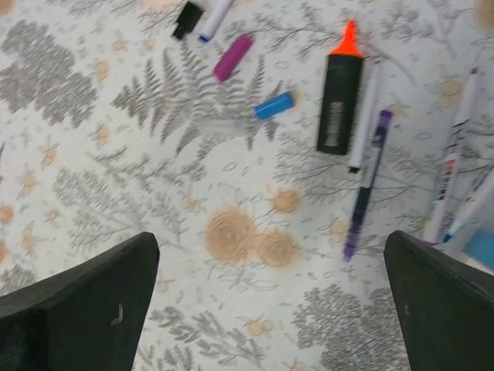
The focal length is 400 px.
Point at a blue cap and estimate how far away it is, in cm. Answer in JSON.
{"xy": [278, 103], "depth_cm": 31.2}
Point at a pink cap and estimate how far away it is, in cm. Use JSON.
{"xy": [229, 61], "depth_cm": 32.3}
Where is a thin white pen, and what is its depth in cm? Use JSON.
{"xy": [368, 113], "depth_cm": 29.6}
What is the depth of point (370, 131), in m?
0.301
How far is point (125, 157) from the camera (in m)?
0.357
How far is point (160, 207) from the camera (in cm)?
34.8
